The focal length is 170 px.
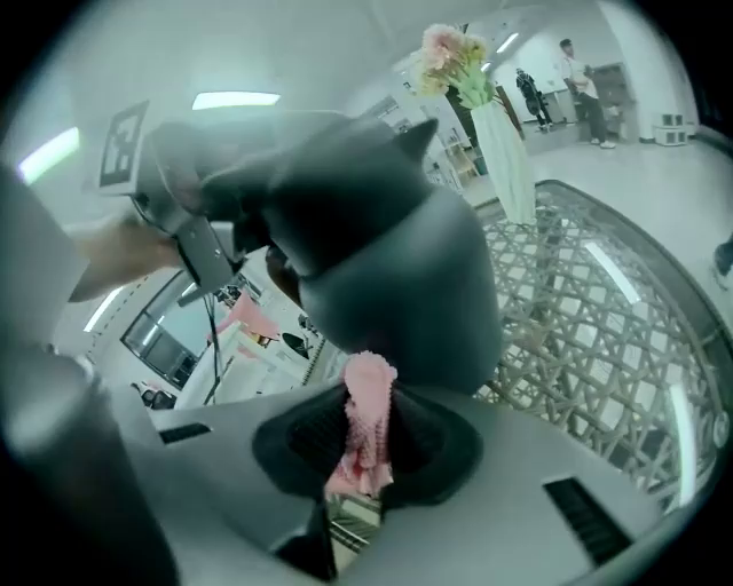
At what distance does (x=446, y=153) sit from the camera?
2177 millimetres

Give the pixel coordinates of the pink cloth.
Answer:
(369,434)

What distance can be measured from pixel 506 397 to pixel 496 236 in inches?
11.41

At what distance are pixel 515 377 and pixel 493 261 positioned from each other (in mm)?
194

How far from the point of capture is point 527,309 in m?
0.17

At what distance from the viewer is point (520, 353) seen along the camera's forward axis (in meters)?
0.15

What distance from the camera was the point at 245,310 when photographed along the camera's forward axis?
5.027 feet

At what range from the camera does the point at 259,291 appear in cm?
461.7

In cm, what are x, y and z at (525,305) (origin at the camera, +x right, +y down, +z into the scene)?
(19.4, 1.5, 17.6)

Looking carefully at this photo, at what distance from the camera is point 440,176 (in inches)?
78.06

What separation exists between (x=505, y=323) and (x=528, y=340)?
0.118 feet

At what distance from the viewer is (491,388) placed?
145 millimetres

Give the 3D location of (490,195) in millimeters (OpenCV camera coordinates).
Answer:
(1466, -1212, 1704)

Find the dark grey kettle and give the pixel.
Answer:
(395, 269)

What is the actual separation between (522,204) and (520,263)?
0.11 metres

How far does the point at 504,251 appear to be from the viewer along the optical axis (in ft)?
0.82
